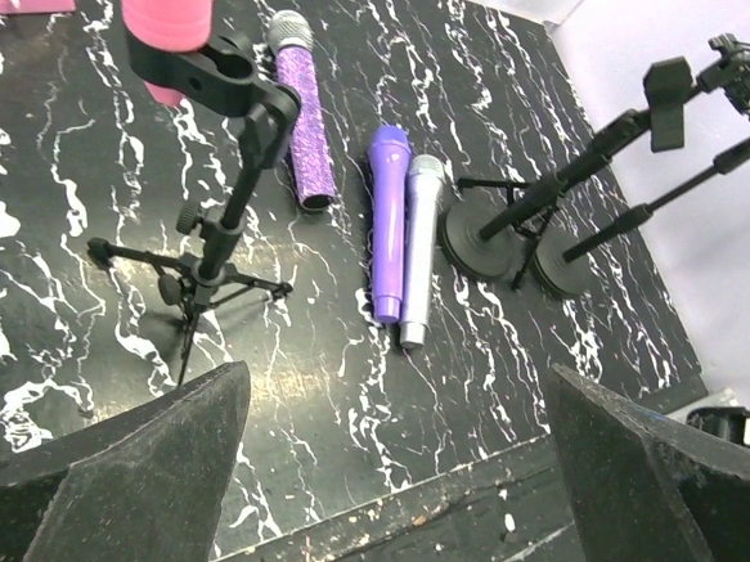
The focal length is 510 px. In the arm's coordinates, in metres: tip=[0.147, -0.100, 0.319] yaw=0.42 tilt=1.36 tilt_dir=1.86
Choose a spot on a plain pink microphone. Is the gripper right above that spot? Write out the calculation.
Plain pink microphone: pixel (175, 26)
Going straight down, the gripper lands at: (197, 483)
Error right in the picture ≈ -0.082 m
Error up in the picture ≈ 0.134 m
Picture right, in the arm's axes = (cos(yaw), sin(yaw)) = (cos(0.42), sin(0.42)) = (0.913, 0.408)
Picture up, in the arm's axes = (-sin(yaw), cos(yaw)) = (-0.408, 0.913)
Move = error right × picture right + error up × picture up = -0.082 × (0.913, 0.408) + 0.134 × (-0.408, 0.913) = (-0.130, 0.089) m
Target = tip + move = (0.147, -0.100) + (-0.130, 0.089) = (0.017, -0.011) m
Distance to move = √((-0.130)² + 0.089²) = 0.158 m
Lined up (within 0.02 m)? 0.158 ≥ 0.02, so no
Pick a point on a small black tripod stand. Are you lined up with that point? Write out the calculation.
Small black tripod stand: pixel (215, 76)
Going straight down, the gripper lands at: (197, 483)
Error right in the picture ≈ -0.064 m, ignoring height (the point only appears right of the landing spot because of the viewpoint)
Error up in the picture ≈ 0.126 m
Picture right, in the arm's axes = (cos(yaw), sin(yaw)) = (cos(0.42), sin(0.42)) = (0.913, 0.408)
Picture up, in the arm's axes = (-sin(yaw), cos(yaw)) = (-0.408, 0.913)
Move = error right × picture right + error up × picture up = -0.064 × (0.913, 0.408) + 0.126 × (-0.408, 0.913) = (-0.110, 0.089) m
Target = tip + move = (0.147, -0.100) + (-0.110, 0.089) = (0.037, -0.011) m
Distance to move = √((-0.110)² + 0.089²) = 0.141 m
Lined up (within 0.02 m)? 0.141 ≥ 0.02, so no
